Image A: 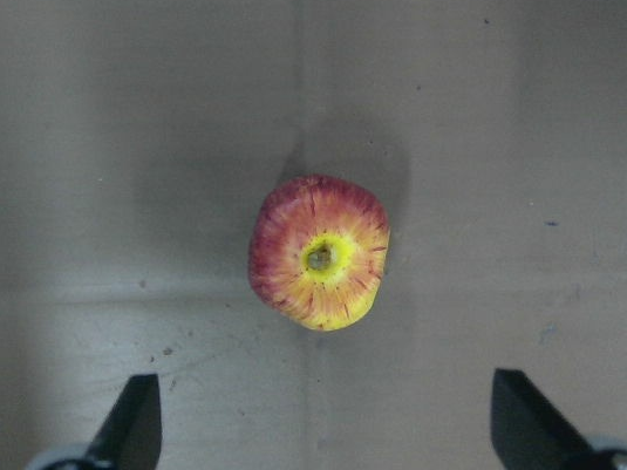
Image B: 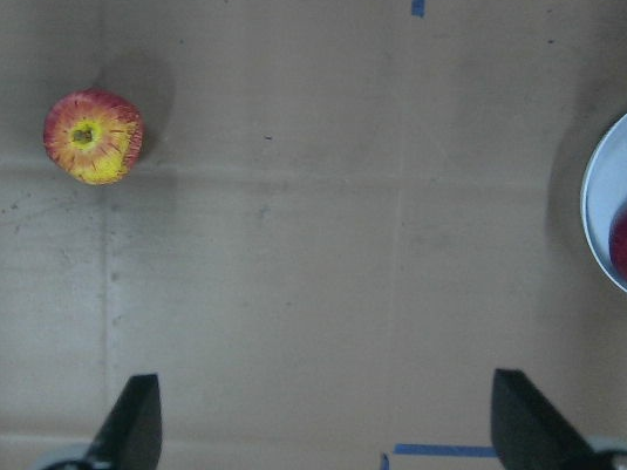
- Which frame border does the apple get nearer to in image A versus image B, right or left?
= right
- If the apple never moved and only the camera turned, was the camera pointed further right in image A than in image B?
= no
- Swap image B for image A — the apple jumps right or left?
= right
